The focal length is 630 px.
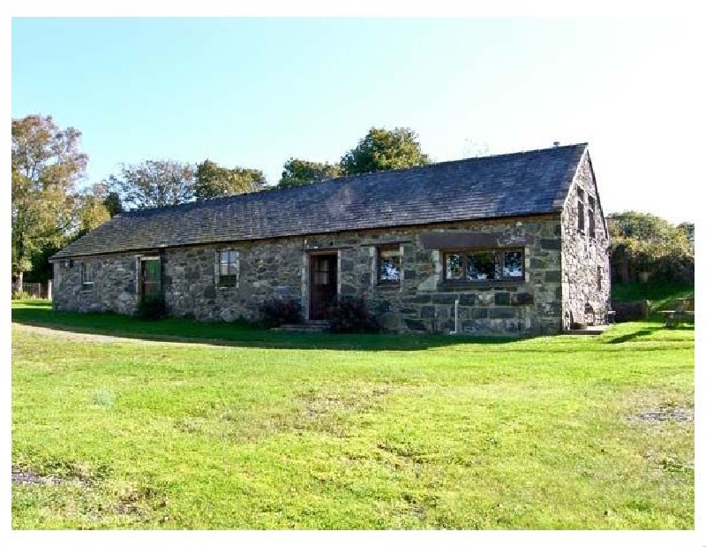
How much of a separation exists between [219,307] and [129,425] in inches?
564

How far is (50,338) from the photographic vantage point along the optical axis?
13953 mm

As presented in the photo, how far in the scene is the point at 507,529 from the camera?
13.9ft

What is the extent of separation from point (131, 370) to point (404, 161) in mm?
30337

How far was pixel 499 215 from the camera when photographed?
49.9 feet

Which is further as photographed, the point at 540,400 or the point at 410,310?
the point at 410,310

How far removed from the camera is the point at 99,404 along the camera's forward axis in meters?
6.98

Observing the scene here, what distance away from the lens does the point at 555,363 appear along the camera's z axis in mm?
9836

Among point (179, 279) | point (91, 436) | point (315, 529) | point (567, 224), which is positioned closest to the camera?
point (315, 529)

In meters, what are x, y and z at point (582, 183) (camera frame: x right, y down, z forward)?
(6.51, -2.55, 17.78)

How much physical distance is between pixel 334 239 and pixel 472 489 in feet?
43.8

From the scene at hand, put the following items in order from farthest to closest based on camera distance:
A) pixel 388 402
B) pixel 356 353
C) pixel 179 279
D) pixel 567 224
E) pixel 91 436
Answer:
pixel 179 279 > pixel 567 224 > pixel 356 353 > pixel 388 402 > pixel 91 436

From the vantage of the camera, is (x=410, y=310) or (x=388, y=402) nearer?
(x=388, y=402)

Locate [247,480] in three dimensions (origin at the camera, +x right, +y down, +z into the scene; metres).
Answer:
(-0.83, 1.62, 4.93)

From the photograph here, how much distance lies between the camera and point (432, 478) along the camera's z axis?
4984 mm

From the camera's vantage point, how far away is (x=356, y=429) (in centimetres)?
610

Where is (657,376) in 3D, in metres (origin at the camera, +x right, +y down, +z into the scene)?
(4.07, 1.37, 8.41)

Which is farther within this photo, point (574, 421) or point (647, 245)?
point (647, 245)

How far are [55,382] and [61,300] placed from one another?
19.8m

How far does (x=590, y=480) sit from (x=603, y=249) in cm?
1687

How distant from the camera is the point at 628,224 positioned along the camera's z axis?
29203 millimetres

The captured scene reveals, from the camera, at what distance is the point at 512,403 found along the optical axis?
7.00m

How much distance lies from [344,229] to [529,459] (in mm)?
12592
